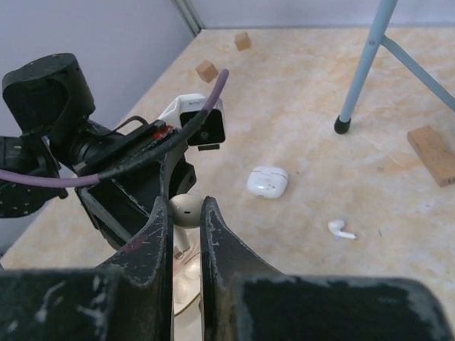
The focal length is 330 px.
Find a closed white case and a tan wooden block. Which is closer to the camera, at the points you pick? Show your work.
Closed white case: at (268, 181), depth ≈ 43.6 cm
Tan wooden block: at (438, 153), depth ≈ 36.2 cm
Compare the depths: 36.2 < 43.6
Closer to the camera: tan wooden block
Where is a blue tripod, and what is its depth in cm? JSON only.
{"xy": [374, 43], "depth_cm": 32.3}
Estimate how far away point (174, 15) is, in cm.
85.7
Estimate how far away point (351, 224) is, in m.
0.38
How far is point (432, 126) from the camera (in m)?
0.40
